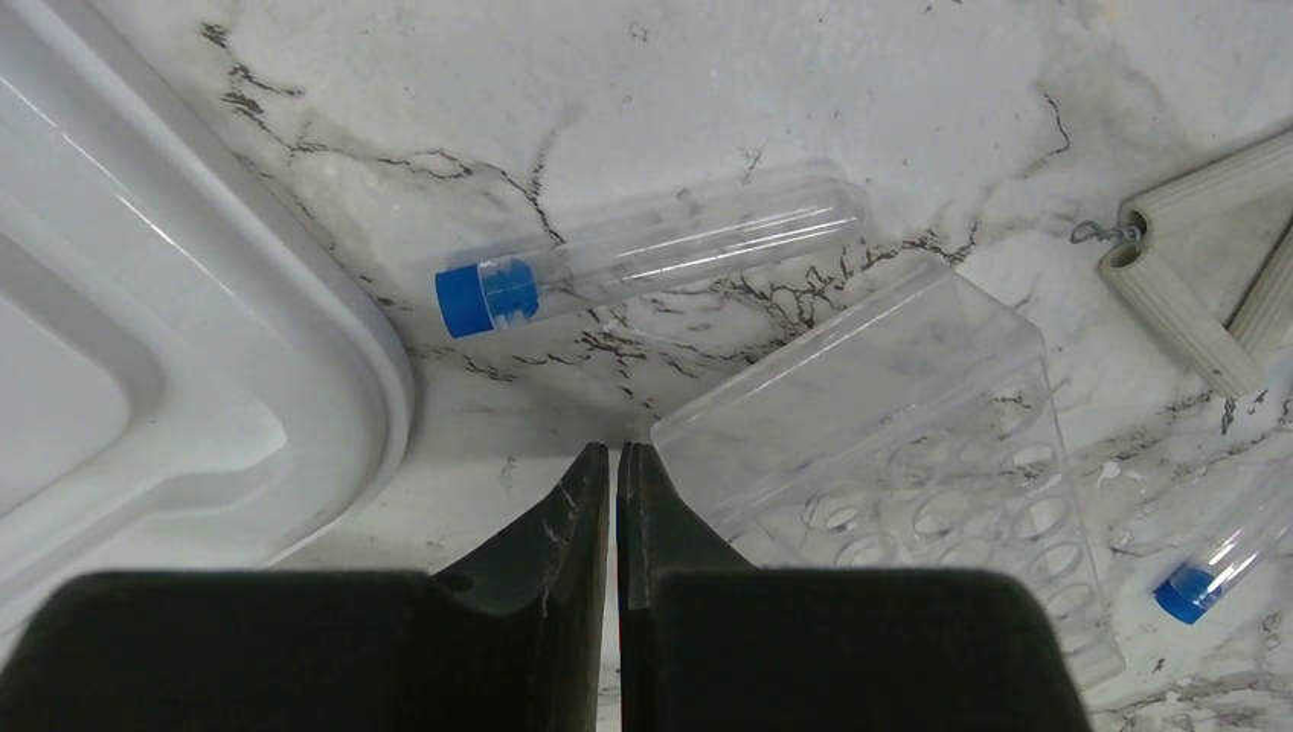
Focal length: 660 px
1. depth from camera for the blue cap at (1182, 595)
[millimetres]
228 millimetres
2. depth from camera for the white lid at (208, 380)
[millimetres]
117 millimetres
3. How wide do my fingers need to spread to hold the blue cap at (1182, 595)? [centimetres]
1.9 centimetres
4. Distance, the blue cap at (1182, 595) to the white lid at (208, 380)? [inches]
11.7 inches
